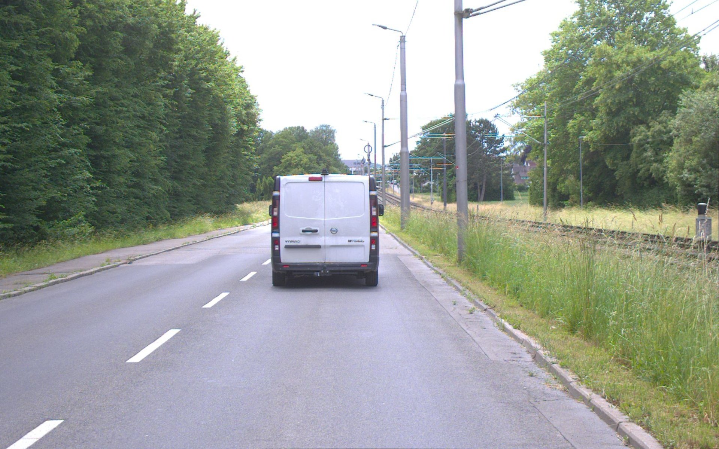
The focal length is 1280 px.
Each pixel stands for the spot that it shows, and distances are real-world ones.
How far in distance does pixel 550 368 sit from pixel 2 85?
24.5m

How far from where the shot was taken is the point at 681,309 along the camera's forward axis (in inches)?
398

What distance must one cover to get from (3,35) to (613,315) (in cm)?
2587

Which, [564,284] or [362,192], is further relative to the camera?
[362,192]

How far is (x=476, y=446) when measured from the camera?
8.07 metres

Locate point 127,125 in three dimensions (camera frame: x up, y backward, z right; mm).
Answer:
(3621, -49580, -8870)

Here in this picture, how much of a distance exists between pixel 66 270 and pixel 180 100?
122 ft

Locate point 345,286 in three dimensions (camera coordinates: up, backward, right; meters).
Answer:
(-1.14, -22.01, -0.20)

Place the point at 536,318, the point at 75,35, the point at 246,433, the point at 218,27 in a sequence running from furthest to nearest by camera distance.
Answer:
the point at 218,27 → the point at 75,35 → the point at 536,318 → the point at 246,433

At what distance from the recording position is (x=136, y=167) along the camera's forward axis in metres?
54.9

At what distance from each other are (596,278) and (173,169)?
183 ft

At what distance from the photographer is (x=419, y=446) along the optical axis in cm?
803

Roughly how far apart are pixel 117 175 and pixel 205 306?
1311 inches

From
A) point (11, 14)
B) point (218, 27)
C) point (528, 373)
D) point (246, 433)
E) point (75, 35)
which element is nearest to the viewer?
point (246, 433)

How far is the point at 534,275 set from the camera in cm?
1853

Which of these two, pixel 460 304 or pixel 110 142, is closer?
pixel 460 304

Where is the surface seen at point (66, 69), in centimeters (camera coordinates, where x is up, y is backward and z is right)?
(499, -4285, -969)

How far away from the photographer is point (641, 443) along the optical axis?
787cm

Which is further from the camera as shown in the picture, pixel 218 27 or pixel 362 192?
pixel 218 27

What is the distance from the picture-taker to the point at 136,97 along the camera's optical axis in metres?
52.7

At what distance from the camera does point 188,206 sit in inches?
2793

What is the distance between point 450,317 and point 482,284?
5004mm

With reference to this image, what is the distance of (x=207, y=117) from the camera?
74.3 metres
